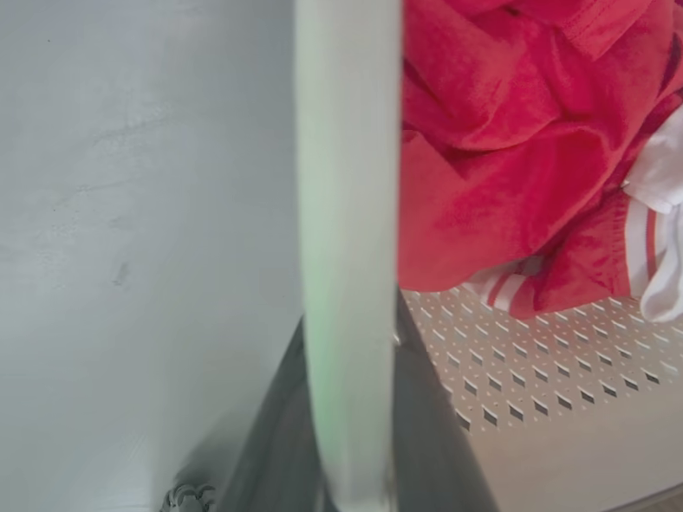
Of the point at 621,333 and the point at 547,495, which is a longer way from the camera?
the point at 621,333
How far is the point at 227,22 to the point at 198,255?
11.8 cm
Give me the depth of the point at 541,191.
19.3 cm
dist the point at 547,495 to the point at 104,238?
23.0 cm
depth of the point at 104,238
22.1 cm
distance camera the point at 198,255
23.9 cm
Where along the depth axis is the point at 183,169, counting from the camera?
21.3 cm
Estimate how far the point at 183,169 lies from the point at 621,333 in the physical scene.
23.7 cm
